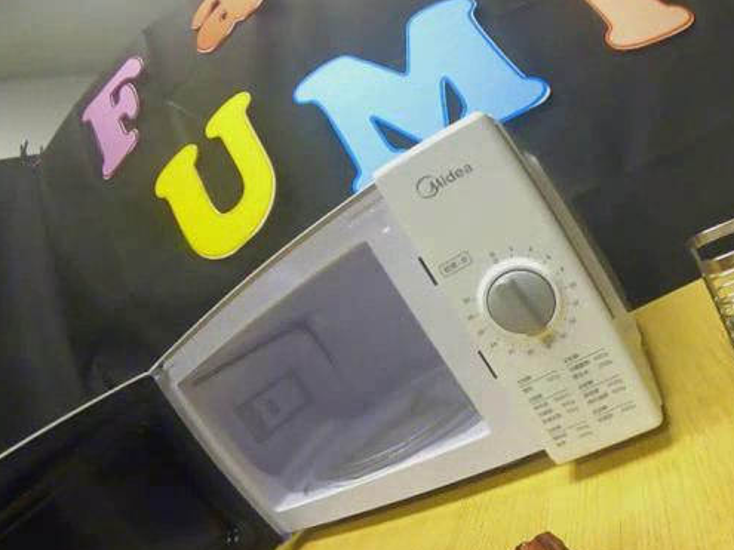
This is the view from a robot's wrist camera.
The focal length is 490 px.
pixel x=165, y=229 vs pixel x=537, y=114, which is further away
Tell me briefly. Farther: pixel x=165, y=229
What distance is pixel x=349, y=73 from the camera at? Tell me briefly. About 30.9 in.
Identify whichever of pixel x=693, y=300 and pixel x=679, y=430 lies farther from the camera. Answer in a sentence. It's pixel x=693, y=300.
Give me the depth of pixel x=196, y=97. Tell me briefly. Somewhere near 37.4 in.
